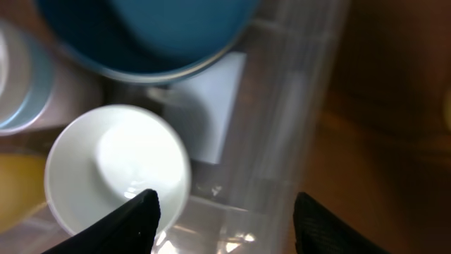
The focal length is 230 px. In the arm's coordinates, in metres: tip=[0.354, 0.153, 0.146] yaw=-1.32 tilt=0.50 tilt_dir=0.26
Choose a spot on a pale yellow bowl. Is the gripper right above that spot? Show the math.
Pale yellow bowl: pixel (22, 166)
Spot straight below the gripper: (224, 167)
Gap right in the image ≈ -0.180 m
Gap up in the image ≈ 0.005 m
Image right, in the arm's axes = (cos(yaw), sin(yaw)) = (cos(-1.32), sin(-1.32)) = (0.248, -0.969)
Image up, in the arm's axes = (-sin(yaw), cos(yaw)) = (0.969, 0.248)
Move = gap right × image right + gap up × image up = -0.180 × (0.248, -0.969) + 0.005 × (0.969, 0.248) = (-0.040, 0.176) m
Target = tip + move = (0.354, 0.153) + (-0.040, 0.176) = (0.314, 0.329) m
Length of the move = √((-0.040)² + 0.176²) = 0.180 m
Lined up (within 0.02 m)? 0.180 ≥ 0.02, so no
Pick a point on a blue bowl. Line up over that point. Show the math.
Blue bowl: pixel (144, 41)
Spot straight below the gripper: (224, 167)
Gap right in the image ≈ -0.078 m
Gap up in the image ≈ 0.125 m
Image right, in the arm's axes = (cos(yaw), sin(yaw)) = (cos(-1.32), sin(-1.32)) = (0.248, -0.969)
Image up, in the arm's axes = (-sin(yaw), cos(yaw)) = (0.969, 0.248)
Move = gap right × image right + gap up × image up = -0.078 × (0.248, -0.969) + 0.125 × (0.969, 0.248) = (0.102, 0.107) m
Target = tip + move = (0.354, 0.153) + (0.102, 0.107) = (0.456, 0.260) m
Length of the move = √(0.102² + 0.107²) = 0.148 m
Lined up already (within 0.02 m)? 0.148 ≥ 0.02, so no
